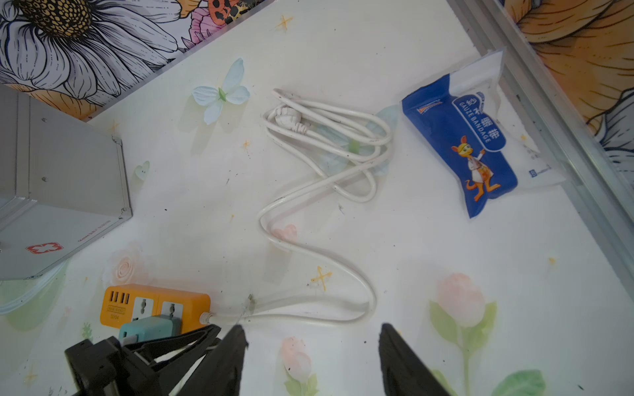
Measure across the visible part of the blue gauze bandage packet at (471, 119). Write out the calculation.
Real size ≈ 13.1 cm
Edges: (450, 73), (506, 193)
Size in the image = √((506 − 450)² + (193 − 73)²) = 132 px
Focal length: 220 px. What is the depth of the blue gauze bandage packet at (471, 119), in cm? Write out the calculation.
Depth = focal length × real size ÷ size in the image = 220 × 13.1 ÷ 132 = 21.8 cm
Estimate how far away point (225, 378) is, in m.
0.073
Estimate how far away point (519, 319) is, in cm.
20.8
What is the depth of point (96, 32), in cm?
38.1
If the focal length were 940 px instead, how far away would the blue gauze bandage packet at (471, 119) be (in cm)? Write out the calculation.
Depth = focal length × real size ÷ size in the image = 940 × 13.1 ÷ 132 = 93.3 cm
